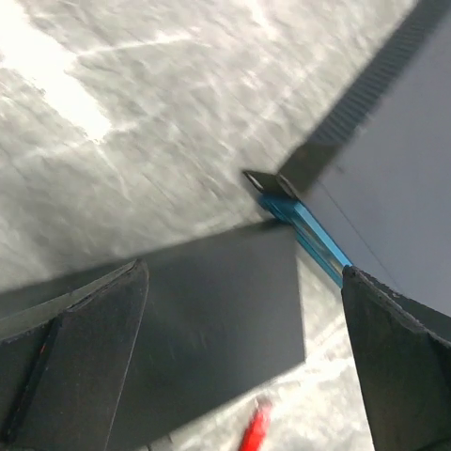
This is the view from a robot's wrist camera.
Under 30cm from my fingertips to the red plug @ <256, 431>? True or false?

True

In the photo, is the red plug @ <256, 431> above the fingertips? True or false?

False

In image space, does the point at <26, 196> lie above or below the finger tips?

Above

